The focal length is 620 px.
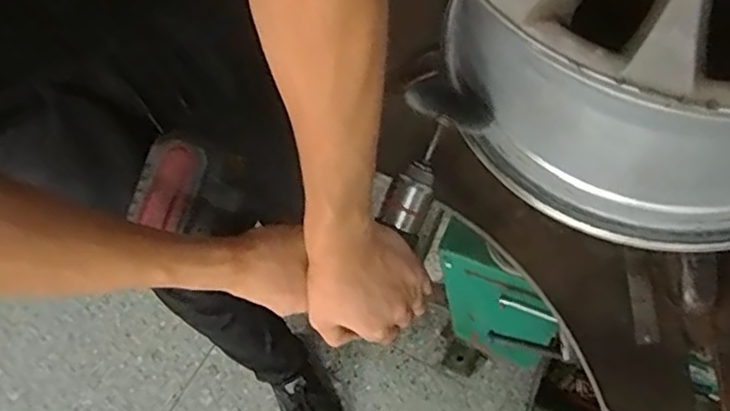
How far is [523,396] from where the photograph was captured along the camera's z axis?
1187 mm

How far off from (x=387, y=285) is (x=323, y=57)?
0.207 m

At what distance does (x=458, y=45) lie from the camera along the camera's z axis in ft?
1.972

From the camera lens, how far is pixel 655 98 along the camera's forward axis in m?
0.351

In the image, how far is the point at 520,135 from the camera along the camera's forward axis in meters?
0.516

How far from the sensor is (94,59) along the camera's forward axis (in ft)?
1.829

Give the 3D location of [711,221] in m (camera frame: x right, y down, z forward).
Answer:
(0.289, 0.013, 0.487)

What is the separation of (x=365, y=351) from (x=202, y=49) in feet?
2.722

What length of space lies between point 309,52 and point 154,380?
1.174m

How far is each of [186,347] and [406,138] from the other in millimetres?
954

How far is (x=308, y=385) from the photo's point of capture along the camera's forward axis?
119.3 cm

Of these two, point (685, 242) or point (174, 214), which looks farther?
point (174, 214)

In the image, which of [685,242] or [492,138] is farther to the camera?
[492,138]

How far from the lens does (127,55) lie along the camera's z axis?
0.573m

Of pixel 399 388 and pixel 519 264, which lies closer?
pixel 519 264

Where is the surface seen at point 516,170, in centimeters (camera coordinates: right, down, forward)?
(13.8, -3.1, 54.8)

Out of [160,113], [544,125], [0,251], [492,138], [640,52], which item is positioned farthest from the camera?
[160,113]

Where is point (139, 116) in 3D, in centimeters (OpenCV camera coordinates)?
(-20.7, -8.1, 61.3)

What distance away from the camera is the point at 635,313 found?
52.2 cm

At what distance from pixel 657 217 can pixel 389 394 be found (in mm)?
859

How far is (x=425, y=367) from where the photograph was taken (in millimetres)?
1247

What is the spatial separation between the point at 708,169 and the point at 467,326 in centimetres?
72.3

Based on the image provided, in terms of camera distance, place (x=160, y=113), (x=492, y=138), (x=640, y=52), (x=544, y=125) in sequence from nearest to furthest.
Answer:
1. (x=640, y=52)
2. (x=544, y=125)
3. (x=492, y=138)
4. (x=160, y=113)
